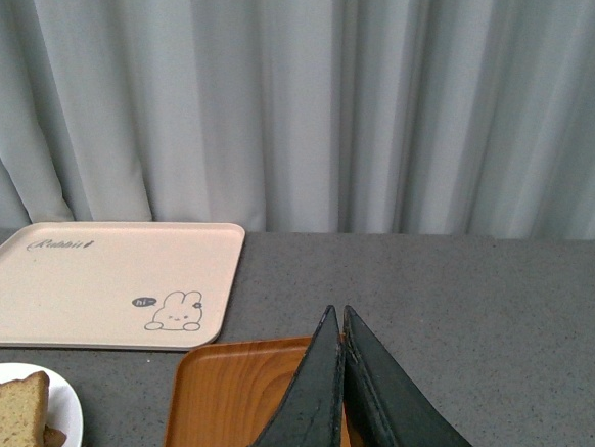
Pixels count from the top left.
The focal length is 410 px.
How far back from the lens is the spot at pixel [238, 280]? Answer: About 0.566m
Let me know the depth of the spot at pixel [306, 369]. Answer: About 0.077m
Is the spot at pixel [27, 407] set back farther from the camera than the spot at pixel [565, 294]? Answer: No
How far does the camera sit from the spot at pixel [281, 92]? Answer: About 0.578m
